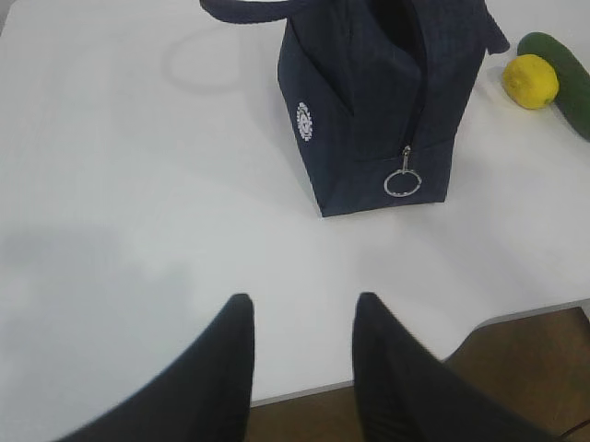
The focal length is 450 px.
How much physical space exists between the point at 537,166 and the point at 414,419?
479mm

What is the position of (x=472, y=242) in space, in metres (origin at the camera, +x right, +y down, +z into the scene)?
(0.164, 0.034, 0.422)

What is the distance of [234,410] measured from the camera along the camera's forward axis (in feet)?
0.298

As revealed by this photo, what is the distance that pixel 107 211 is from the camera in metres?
0.437

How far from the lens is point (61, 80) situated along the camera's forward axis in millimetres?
547

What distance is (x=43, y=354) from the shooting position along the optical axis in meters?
0.358

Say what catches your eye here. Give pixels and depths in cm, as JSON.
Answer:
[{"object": "cucumber", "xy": [564, 69], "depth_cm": 51.5}]

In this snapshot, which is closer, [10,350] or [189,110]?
[10,350]

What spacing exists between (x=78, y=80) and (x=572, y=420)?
880 millimetres

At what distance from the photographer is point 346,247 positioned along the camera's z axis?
0.417 metres

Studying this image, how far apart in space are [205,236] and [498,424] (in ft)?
1.230

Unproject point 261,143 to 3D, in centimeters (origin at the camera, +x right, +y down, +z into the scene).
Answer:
(-3.7, -6.8, 49.3)

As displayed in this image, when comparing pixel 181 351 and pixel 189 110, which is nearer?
pixel 181 351

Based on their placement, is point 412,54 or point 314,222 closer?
point 412,54

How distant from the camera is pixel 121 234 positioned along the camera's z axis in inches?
16.62

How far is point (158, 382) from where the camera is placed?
0.077m

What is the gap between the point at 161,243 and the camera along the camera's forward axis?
41.7 cm

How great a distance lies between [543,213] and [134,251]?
15.31 inches
